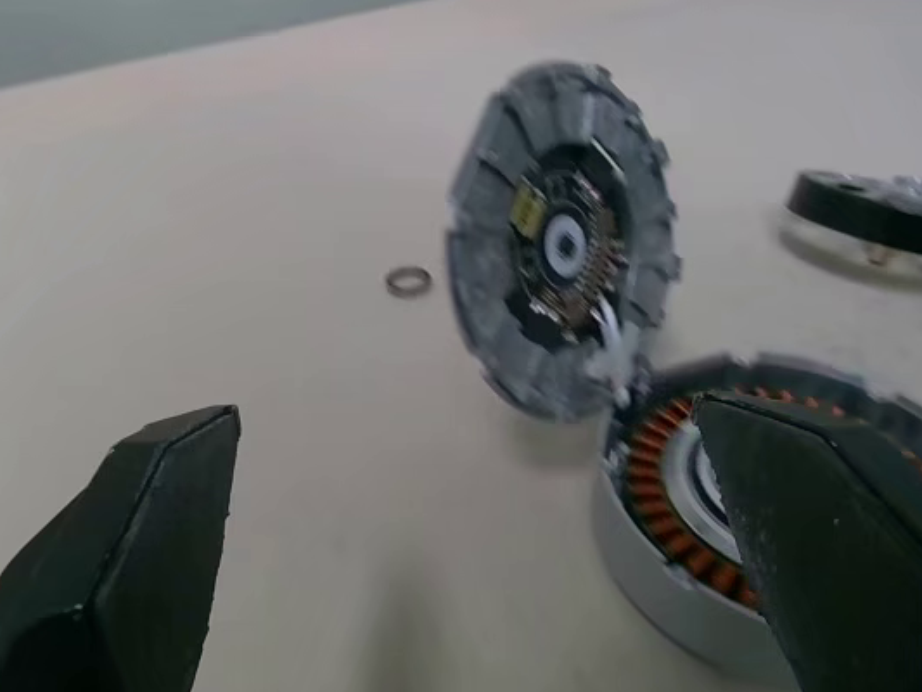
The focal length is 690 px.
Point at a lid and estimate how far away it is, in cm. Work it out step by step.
Pixel: (564, 263)
Endpoints: (549, 63), (574, 420)
Size in pixels = √((574 - 549)² + (420 - 63)²) = 358 px
Real size ≈ 9.0 cm
Distance from the camera = focal length · real size / size in pixels = 690 · 9.0 / 358 = 17.3 cm
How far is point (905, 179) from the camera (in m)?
0.276
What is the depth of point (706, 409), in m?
0.100
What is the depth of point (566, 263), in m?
0.184
